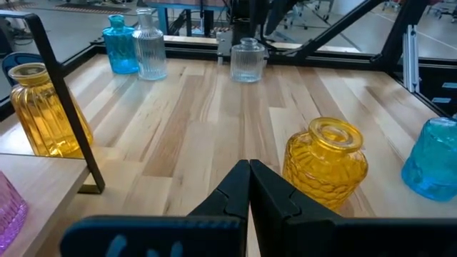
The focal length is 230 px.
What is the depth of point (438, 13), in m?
4.06
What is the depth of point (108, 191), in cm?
25.6
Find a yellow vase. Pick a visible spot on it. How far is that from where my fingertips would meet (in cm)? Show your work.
Where the fingertips would meet: at (251, 171), depth ≈ 11.0 cm
Yellow vase: at (325, 166), depth ≈ 19.3 cm
Ahead = object depth - fingertip depth = 19.3 - 11.0 = 8.3 cm
Right of the fingertips ≈ 7.0 cm
Down from the fingertips ≈ 1.1 cm
Distance = √(ahead² + right² + down²) = √(8.3² + 7.0² + 1.1²) = 10.9 cm
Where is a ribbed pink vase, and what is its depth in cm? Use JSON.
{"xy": [13, 206], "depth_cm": 17.0}
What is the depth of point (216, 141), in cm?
33.4
